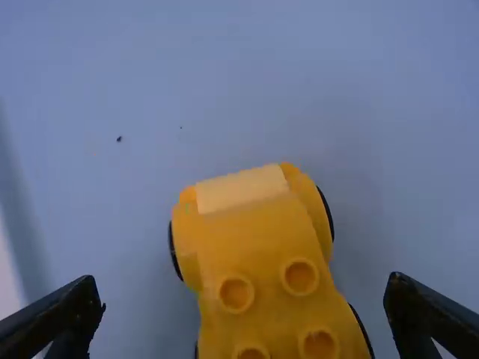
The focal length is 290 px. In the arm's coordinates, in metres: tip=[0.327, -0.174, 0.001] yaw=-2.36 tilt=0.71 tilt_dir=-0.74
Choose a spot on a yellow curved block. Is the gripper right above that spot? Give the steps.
Yellow curved block: at (253, 241)
Spot straight below the gripper: (242, 290)
Error right in the picture ≈ 0.003 m
Error up in the picture ≈ 0.015 m
Picture right, in the arm's axes = (cos(yaw), sin(yaw)) = (cos(-2.36), sin(-2.36)) = (-0.710, -0.704)
Picture up, in the arm's axes = (-sin(yaw), cos(yaw)) = (0.704, -0.710)
Move = error right × picture right + error up × picture up = 0.003 × (-0.710, -0.704) + 0.015 × (0.704, -0.710) = (0.008, -0.013) m
New position = tip + move = (0.327, -0.174) + (0.008, -0.013) = (0.335, -0.187) m
Distance to move = √(0.008² + (-0.013)²) = 0.015 m
Lined up (within 0.02 m)? 0.015 < 0.02, so yes
